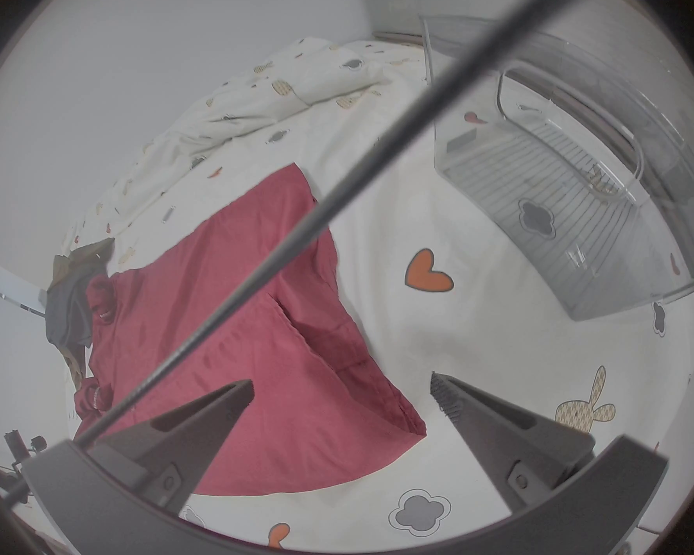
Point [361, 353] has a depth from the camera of 0.14 meters.
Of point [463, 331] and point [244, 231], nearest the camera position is point [463, 331].
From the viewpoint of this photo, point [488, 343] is 0.13 meters away.
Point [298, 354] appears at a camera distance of 0.14 meters.
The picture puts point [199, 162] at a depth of 0.38 meters.
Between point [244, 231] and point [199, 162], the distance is 0.35 meters.
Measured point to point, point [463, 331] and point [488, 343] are 0.02 meters apart.
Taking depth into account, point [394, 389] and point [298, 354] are 0.07 meters apart.
